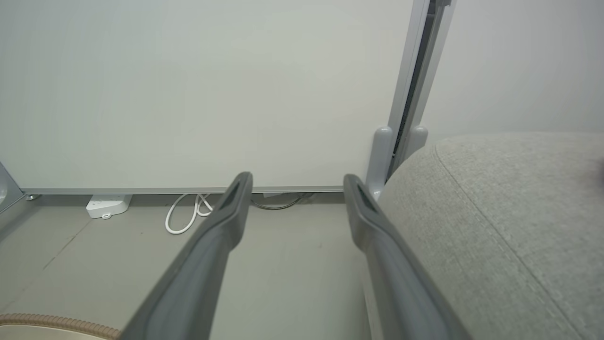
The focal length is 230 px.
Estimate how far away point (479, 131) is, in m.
0.508
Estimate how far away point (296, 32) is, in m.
0.396
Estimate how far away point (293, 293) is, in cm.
44.1
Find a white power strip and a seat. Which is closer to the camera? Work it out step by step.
White power strip: pixel (108, 206), depth: about 59.1 cm
Seat: pixel (509, 213), depth: about 14.9 cm
Depths: 14.9 < 59.1
Closer: seat
